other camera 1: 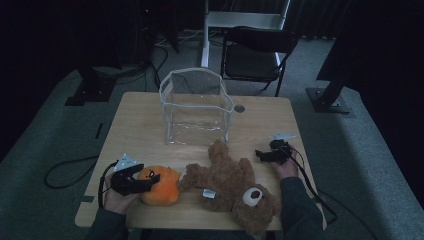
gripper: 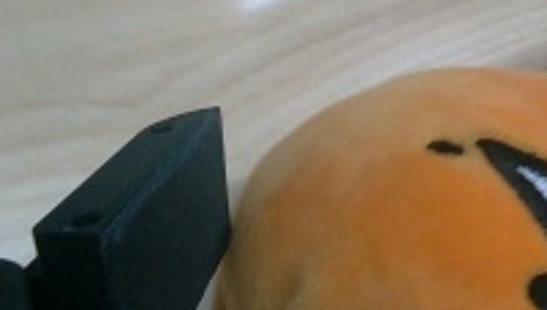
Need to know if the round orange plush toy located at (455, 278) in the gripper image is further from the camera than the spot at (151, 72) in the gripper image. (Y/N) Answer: N
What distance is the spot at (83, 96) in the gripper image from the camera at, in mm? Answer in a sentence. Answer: From the lens, the spot at (83, 96) in the gripper image is about 211 mm away.
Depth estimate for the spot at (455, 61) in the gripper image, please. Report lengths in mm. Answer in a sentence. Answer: Looking through the camera, the spot at (455, 61) in the gripper image is about 225 mm away.
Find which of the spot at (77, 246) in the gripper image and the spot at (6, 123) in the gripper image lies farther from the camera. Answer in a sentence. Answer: Comparing the spot at (77, 246) in the gripper image with the spot at (6, 123) in the gripper image, the object at greater depth is the spot at (6, 123) in the gripper image.
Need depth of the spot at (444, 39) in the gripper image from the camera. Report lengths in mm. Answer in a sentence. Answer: The estimated depth of the spot at (444, 39) in the gripper image from the camera is 231 mm.
